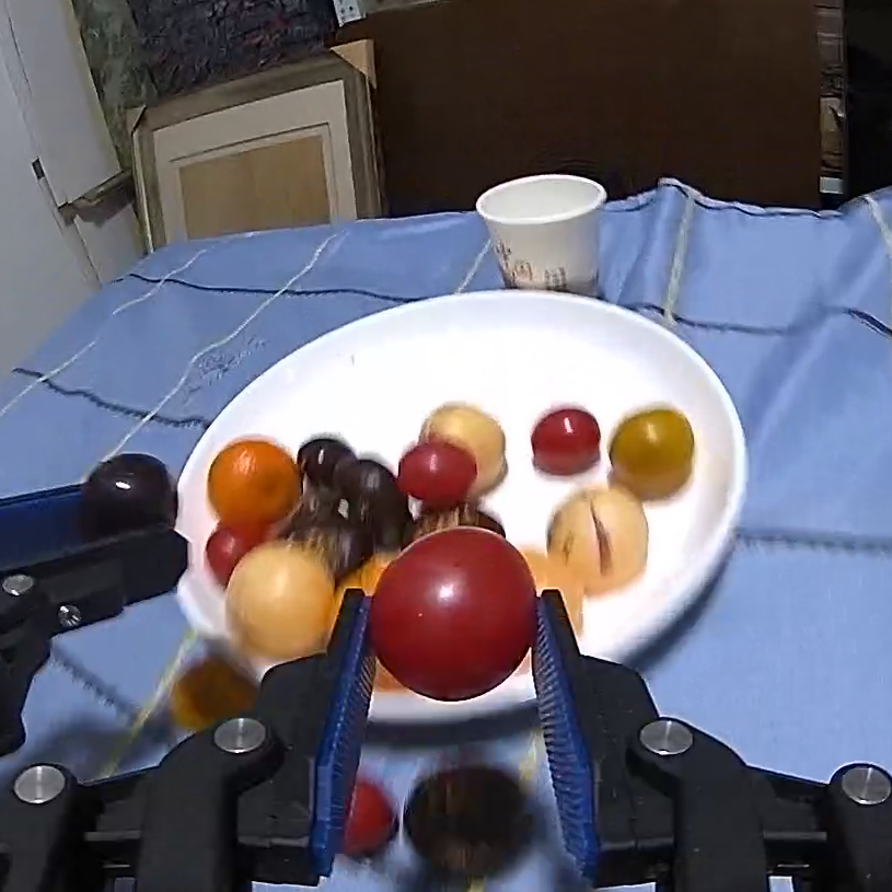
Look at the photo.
Question: Scanning the photo from top to bottom, which of the red tomato located at (452, 611) or the dark brown fruit located at (465, 806) would you reach first?
Answer: The red tomato.

Question: Compared with the dark brown fruit located at (465, 806), does the red tomato located at (452, 611) have more room between it and the photo's bottom edge?
Answer: Yes.

Question: Were the two exactly the same model, which would appear tinier in this gripper's view, the dark brown fruit located at (465, 806) or the red tomato located at (452, 611)?
Answer: The dark brown fruit.

